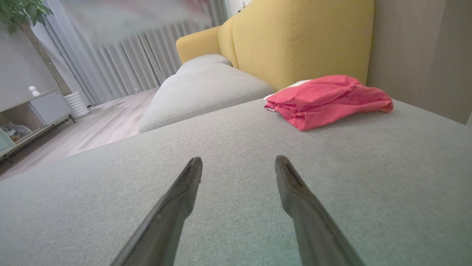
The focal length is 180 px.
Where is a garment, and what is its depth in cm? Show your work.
Pixel: (313, 103)
Endpoints: (277, 111), (379, 89)
Size in the image = sqrt((379 - 277)^2 + (111 - 89)^2) = 104 px
True size: about 16.5 cm
Depth = focal length * true size / size in the image = 180 * 16.5 / 104 = 28.6 cm
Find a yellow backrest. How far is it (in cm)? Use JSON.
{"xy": [302, 40], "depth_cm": 55.2}
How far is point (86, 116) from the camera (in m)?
2.782
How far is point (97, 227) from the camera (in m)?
0.212
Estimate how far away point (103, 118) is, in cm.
237.7
